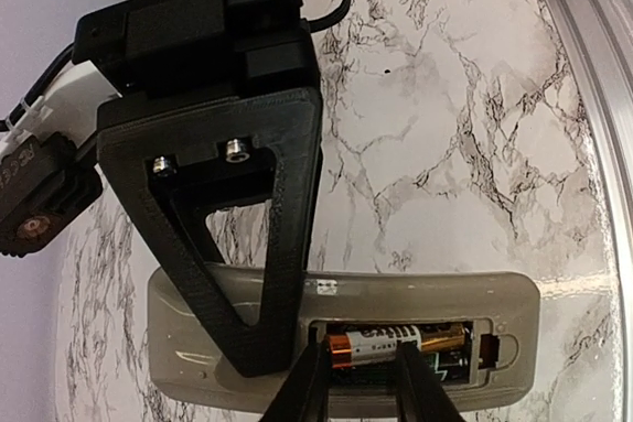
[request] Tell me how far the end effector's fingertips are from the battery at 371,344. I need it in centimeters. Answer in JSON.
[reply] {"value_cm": 0.5}
